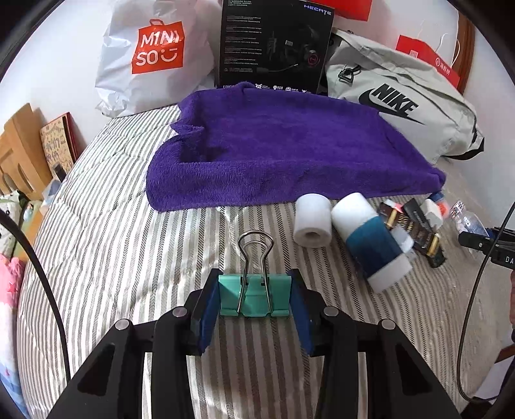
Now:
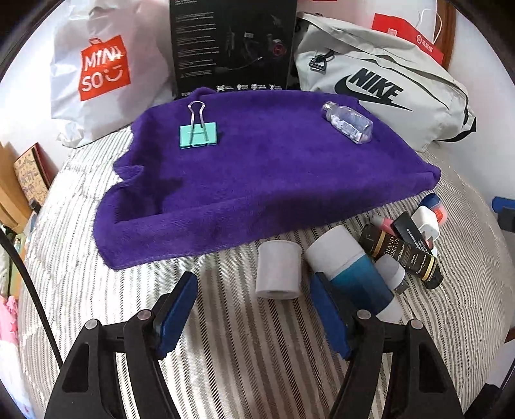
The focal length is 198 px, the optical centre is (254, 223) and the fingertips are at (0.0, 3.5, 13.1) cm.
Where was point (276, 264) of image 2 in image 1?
[313, 210]
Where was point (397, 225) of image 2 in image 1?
[407, 207]
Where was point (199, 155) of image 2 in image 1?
[244, 134]
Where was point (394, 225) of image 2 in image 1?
[404, 207]
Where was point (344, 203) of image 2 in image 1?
[366, 182]
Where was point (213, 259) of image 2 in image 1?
[255, 211]
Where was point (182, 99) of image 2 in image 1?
[227, 88]
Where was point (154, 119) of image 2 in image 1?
[202, 99]
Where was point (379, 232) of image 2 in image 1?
[391, 210]
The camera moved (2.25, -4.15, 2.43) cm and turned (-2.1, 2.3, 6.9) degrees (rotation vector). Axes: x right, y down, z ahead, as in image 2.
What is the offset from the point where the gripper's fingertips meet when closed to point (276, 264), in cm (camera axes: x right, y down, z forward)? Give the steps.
Same point in image 1: (313, 210)
Lens distortion: small
Corrected for the turn = (313, 210) rotated by (2.1, -2.3, -6.9) degrees = (302, 196)
Parallax in y = 196 − 264 = -68 px
Pixels from centre = 196 − 223 = -27 px
Depth = (focal length × move down − pixels from centre × move ahead) ÷ parallax = (198 × (-4.15) − (-27) × 2.43) ÷ (-68) = (-821.7 − (-65.61)) ÷ (-68) = -756.09 ÷ (-68) = 11.1 cm
Right of the camera = (x − centre x) × depth ÷ focal length = (276 − 254) × 11.1 ÷ 198 = 1.2 cm
Down from the camera = (y − centre y) × depth ÷ focal length = (264 − 223) × 11.1 ÷ 198 = 2.3 cm
Offset = (right, down, depth) − fingertips = (1.2, 2.3, 11.1) − (0.0, 3.5, 13.1) = (1.2, -1.2, -2.0) cm
Between the fingers? maybe
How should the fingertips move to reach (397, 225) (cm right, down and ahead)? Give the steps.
Same point in image 1: (407, 207)
Lens distortion: too large to triangulate
Depth by eye ≈ 13.8 cm
Right of the camera ≈ 12.3 cm
Down from the camera ≈ 0.1 cm
Offset = (right, down, depth) − fingertips = (12.3, 0.1, 13.8) − (0.0, 3.5, 13.1) = (12.3, -3.4, 0.7) cm
Between the fingers? no
